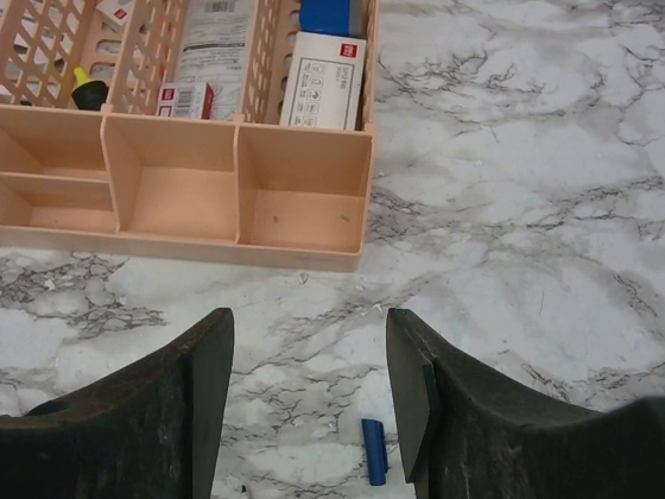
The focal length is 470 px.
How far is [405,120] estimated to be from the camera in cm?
38.9

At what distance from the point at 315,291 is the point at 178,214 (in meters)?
0.111

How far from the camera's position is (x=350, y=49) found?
0.361 m

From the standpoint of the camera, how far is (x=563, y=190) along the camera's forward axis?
14.72 inches

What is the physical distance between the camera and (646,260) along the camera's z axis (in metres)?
0.358

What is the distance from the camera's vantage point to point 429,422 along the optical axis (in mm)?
89

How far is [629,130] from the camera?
39.4 centimetres

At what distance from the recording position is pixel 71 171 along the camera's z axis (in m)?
0.342

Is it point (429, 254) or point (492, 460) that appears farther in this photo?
point (429, 254)

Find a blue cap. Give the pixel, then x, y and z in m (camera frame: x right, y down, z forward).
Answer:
(373,452), at (0.027, 0.131, 0.300)

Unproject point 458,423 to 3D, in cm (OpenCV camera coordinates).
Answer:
(2.0, 2.7, 7.3)

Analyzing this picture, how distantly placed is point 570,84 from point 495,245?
17.0 cm

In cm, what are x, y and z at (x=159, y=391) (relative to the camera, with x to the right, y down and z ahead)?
(-3.1, 2.6, 8.3)

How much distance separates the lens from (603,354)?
1.095 feet

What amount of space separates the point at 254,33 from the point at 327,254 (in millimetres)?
152

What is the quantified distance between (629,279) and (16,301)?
1.490 feet

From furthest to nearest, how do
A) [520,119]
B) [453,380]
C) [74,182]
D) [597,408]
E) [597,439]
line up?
1. [520,119]
2. [597,408]
3. [74,182]
4. [453,380]
5. [597,439]

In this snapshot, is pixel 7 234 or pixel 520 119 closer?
pixel 7 234
